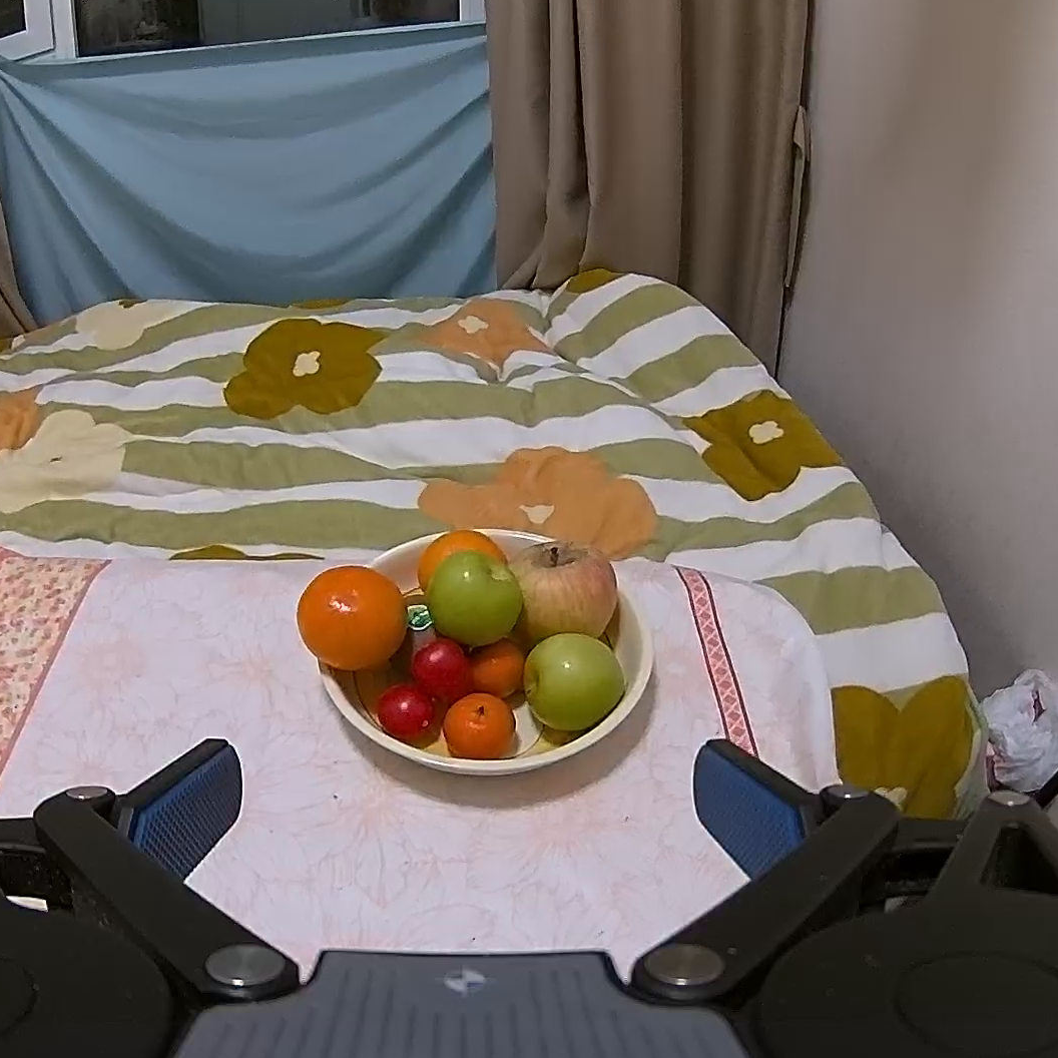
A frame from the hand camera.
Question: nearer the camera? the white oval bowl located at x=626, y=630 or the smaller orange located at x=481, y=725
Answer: That's the smaller orange.

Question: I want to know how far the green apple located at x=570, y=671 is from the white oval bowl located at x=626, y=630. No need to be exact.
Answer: ~8 centimetres

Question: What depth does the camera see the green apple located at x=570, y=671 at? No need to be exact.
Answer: It's about 40 centimetres away.

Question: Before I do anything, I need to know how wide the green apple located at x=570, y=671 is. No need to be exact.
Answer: 5 centimetres wide.

